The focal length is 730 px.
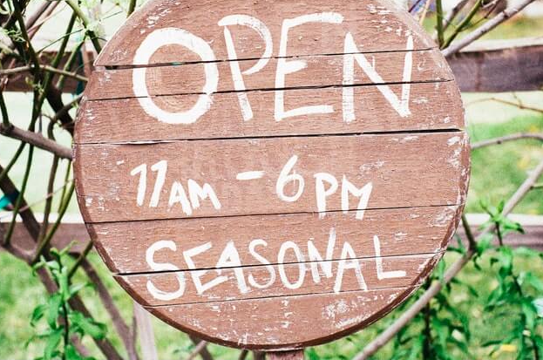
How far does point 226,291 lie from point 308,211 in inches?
7.9

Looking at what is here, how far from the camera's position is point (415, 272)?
4.19ft

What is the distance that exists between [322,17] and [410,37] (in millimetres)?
152

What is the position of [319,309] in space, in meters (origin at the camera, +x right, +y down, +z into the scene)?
(0.08, 0.23, 1.28)

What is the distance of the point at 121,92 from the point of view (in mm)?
1222

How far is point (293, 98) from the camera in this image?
1224 mm

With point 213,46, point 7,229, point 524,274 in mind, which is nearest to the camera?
point 213,46

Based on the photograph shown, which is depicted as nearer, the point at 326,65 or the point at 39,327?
the point at 326,65

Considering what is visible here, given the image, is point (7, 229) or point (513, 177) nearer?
point (7, 229)

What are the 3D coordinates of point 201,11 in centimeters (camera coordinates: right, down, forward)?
(-12, -28, 120)

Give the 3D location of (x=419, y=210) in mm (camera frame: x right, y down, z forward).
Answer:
(256, 53, 1255)

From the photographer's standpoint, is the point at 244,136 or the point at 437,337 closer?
the point at 244,136

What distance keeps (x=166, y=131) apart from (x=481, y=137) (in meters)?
4.40

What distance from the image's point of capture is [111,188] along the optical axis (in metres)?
1.24

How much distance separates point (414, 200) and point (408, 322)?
2.96 ft

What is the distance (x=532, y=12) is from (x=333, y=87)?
8.50m

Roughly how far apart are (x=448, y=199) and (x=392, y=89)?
214mm

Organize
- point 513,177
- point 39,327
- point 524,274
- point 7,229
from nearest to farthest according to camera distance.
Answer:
1. point 524,274
2. point 7,229
3. point 39,327
4. point 513,177

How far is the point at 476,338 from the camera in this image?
3296mm

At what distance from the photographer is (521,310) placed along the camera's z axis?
1.97 m

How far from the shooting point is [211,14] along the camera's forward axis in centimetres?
120

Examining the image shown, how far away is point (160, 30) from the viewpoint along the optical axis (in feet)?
3.94

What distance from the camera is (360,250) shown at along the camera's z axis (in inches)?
49.9
